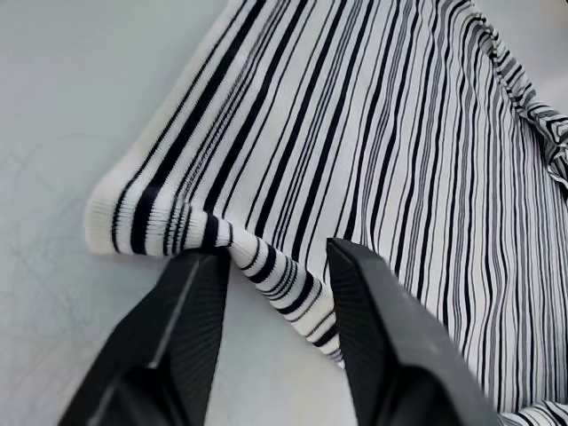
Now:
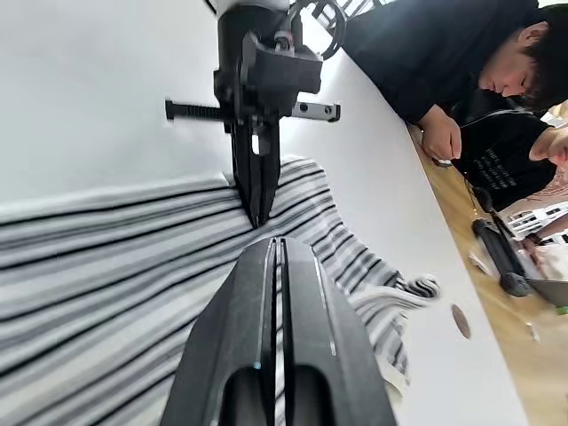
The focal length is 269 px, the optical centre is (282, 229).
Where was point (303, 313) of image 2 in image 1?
moved
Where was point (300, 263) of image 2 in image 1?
moved
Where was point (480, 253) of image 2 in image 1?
out of view
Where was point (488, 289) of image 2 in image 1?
out of view
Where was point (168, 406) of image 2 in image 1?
on the gripper
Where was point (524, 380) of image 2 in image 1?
out of view
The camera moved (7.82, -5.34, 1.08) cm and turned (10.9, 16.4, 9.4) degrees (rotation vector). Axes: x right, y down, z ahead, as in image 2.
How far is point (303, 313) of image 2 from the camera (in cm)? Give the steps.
Match in image 1: it moved, so can't triangulate
Depth ≈ 6.2 cm
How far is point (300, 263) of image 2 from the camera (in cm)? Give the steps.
Match in image 1: it moved, so can't triangulate
Depth ≈ 7.7 cm
